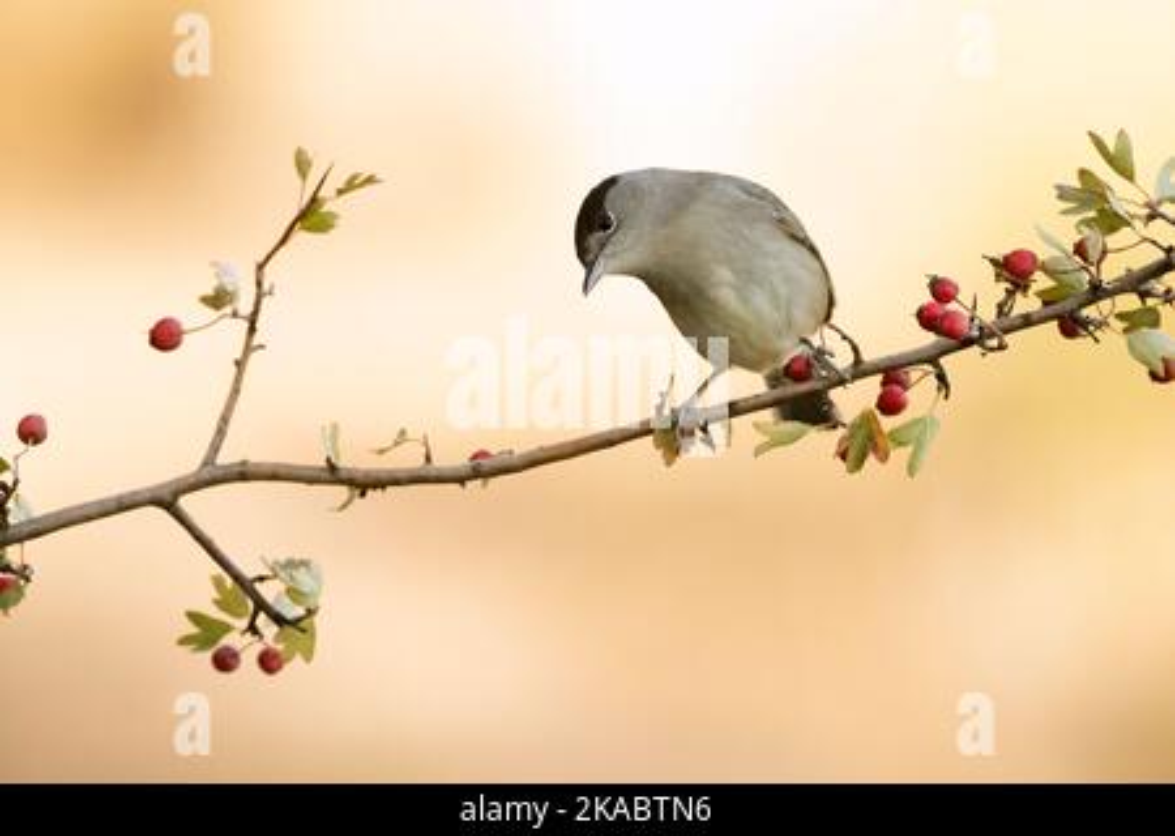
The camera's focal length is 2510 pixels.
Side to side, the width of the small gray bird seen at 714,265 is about 4.7 centimetres.
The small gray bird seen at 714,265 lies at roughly 73.9 centimetres from the camera.
